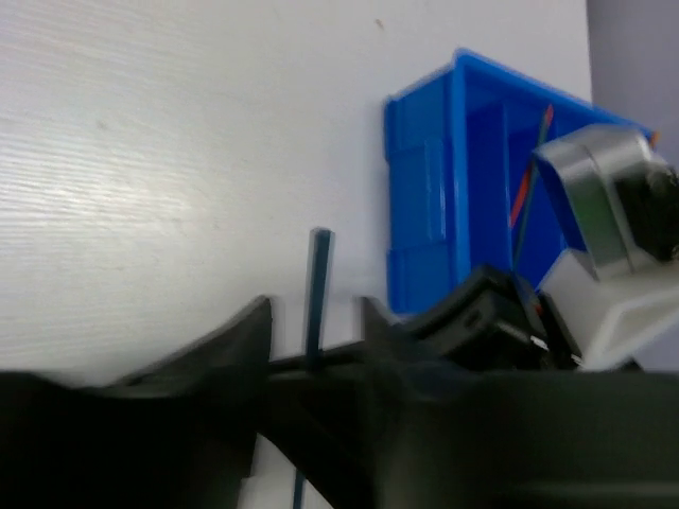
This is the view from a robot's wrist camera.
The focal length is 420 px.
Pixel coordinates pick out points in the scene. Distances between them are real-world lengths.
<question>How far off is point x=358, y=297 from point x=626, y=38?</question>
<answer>59.9 cm</answer>
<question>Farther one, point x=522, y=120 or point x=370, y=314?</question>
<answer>Point x=522, y=120</answer>
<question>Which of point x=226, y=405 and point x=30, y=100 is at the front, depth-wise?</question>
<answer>Point x=226, y=405</answer>
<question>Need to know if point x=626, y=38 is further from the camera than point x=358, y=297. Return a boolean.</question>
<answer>True</answer>
